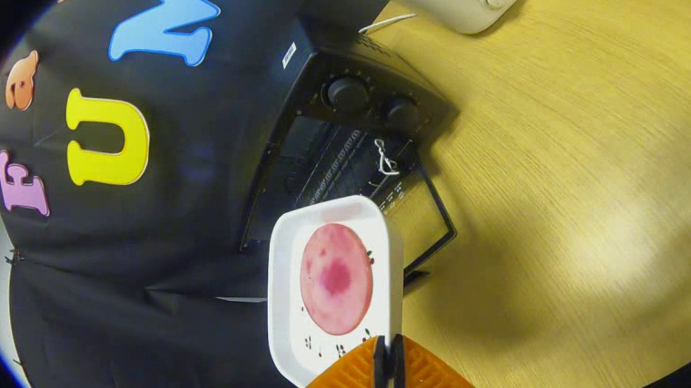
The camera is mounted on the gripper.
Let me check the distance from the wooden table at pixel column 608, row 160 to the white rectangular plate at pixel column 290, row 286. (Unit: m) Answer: I get 0.274 metres.
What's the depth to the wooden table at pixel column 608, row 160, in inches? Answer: The wooden table at pixel column 608, row 160 sits about 5.9 inches away.
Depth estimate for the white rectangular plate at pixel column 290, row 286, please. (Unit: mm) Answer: 218 millimetres from the camera.
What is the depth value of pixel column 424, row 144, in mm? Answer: Depth: 359 millimetres.
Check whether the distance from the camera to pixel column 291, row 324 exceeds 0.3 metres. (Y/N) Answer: N
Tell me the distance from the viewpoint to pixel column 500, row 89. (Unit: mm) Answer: Roughly 263 millimetres from the viewpoint.
